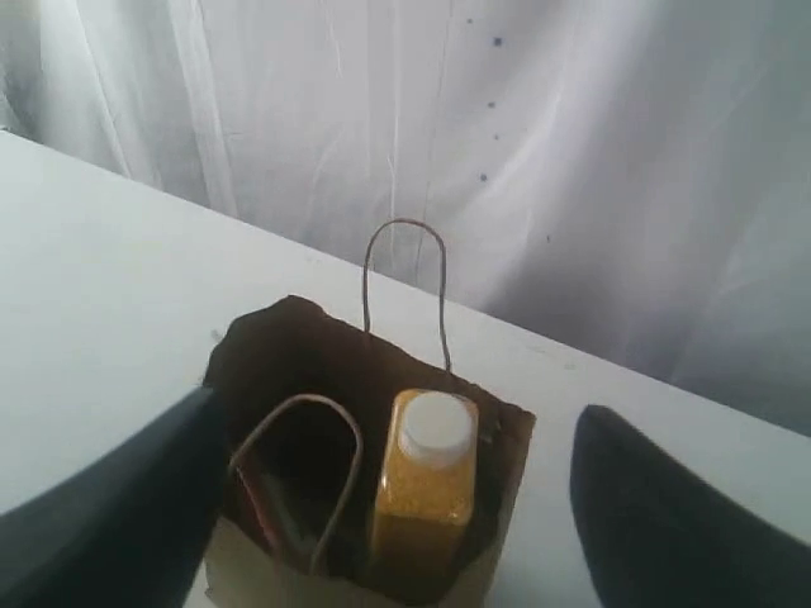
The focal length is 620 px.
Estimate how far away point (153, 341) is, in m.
0.803
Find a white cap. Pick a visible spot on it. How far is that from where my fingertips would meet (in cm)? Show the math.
Where the fingertips would meet: pixel (401, 442), depth ≈ 12.0 cm
White cap: pixel (435, 437), depth ≈ 34.5 cm
Ahead = object depth − fingertip depth = 34.5 − 12.0 = 22.5 cm
Right of the fingertips ≈ 1.8 cm
Down from the fingertips ≈ 5.7 cm
Straight-line distance = √(ahead² + right² + down²) = √(22.5² + 1.8² + 5.7²) = 23.3 cm
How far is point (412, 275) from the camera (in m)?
1.035
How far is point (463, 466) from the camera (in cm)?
35.3
